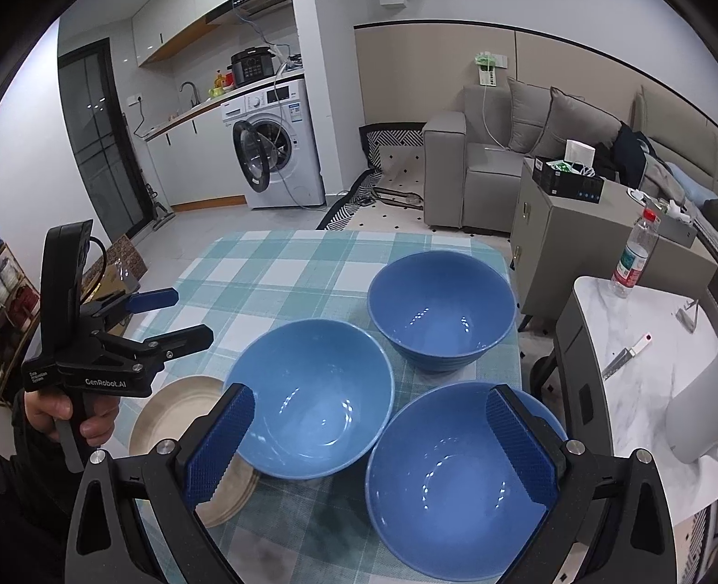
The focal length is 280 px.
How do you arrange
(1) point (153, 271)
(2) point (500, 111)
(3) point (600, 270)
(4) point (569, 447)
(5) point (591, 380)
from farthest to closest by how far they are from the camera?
(1) point (153, 271) → (2) point (500, 111) → (3) point (600, 270) → (5) point (591, 380) → (4) point (569, 447)

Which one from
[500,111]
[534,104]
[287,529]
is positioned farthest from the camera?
[500,111]

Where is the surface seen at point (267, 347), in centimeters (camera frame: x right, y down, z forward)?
(-10.1, 6.0, 29.5)

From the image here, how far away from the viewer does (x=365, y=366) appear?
276 mm

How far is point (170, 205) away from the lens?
232.4 cm

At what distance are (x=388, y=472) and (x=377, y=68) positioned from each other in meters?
2.10

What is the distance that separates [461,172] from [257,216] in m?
1.36

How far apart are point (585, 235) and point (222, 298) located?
2.741ft

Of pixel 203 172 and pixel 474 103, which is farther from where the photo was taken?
pixel 203 172

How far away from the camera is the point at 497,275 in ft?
1.04

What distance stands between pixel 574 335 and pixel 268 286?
2.126 feet

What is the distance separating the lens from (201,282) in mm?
546

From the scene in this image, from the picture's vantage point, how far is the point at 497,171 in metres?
1.07

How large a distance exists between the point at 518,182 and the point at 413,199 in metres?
0.74

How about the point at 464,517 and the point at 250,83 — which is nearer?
the point at 464,517

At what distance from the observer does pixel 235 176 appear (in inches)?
74.09

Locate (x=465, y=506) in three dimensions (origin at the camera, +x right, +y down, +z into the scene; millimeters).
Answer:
(98, 198, 193)

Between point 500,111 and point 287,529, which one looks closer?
point 287,529

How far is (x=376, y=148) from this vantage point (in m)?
1.88

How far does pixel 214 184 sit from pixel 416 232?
1707 millimetres

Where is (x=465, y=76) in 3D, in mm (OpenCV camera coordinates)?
(652, -1393, 1324)

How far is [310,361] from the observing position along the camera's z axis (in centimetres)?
31.0

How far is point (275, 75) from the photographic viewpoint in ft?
4.27
